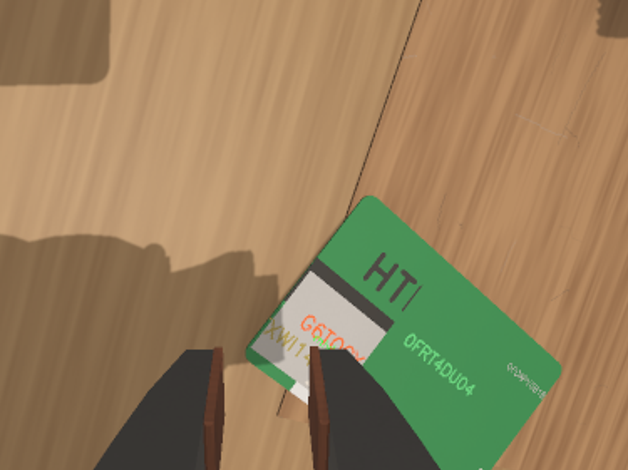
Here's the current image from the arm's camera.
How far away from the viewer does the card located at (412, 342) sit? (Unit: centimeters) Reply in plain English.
The card located at (412, 342) sits 18.7 centimetres from the camera.
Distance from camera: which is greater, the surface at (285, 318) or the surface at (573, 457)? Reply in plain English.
Comparing how far the surface at (285, 318) and the surface at (573, 457) are from the camera, the farther is the surface at (573, 457).
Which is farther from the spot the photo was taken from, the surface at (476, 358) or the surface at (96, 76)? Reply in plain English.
Between the surface at (476, 358) and the surface at (96, 76), the greater distance from the camera belongs to the surface at (476, 358).
